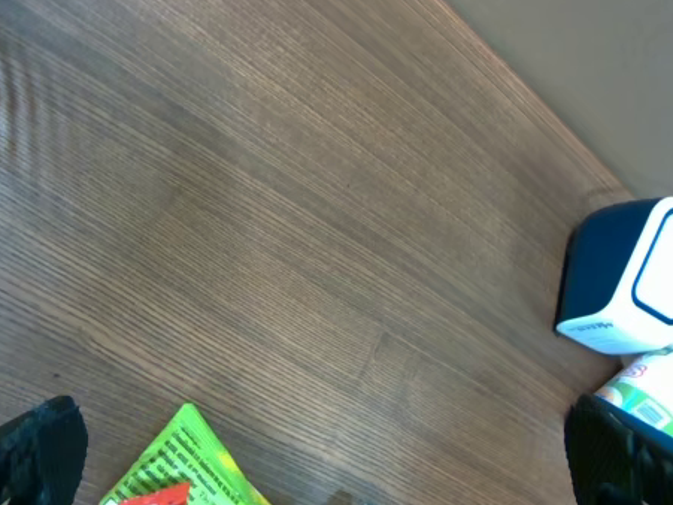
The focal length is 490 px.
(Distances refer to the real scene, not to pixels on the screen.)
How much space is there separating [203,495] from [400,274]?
0.192 metres

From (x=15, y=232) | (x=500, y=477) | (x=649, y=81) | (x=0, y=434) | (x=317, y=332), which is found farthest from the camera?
(x=649, y=81)

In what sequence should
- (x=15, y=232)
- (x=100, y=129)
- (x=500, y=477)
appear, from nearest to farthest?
(x=15, y=232) → (x=100, y=129) → (x=500, y=477)

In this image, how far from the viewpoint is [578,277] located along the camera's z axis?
417mm

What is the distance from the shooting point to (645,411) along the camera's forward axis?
380 millimetres

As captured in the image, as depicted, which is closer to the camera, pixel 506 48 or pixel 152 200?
pixel 152 200

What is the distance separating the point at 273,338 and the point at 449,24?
311 millimetres

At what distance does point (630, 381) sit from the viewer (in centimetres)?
40.0

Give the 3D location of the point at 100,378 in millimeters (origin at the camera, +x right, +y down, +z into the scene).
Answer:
(-123, 66, 249)

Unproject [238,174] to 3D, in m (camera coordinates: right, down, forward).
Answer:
(-0.062, -0.049, 0.305)

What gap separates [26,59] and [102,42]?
1.64 inches

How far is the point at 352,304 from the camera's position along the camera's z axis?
0.330 metres

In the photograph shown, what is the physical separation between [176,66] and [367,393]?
243 mm

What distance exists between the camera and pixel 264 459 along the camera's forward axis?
284 millimetres

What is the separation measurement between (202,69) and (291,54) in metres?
0.067

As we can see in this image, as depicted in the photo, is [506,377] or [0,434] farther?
[506,377]

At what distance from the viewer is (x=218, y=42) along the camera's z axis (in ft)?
1.024

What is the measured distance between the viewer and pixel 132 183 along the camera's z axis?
272mm

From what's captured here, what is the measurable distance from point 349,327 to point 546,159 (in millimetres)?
268

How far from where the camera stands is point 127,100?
10.95 inches

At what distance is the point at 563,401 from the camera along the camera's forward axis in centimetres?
41.4

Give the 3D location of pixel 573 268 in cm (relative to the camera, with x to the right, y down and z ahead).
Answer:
(20.8, 1.4, 42.8)

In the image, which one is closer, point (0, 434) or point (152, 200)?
point (0, 434)
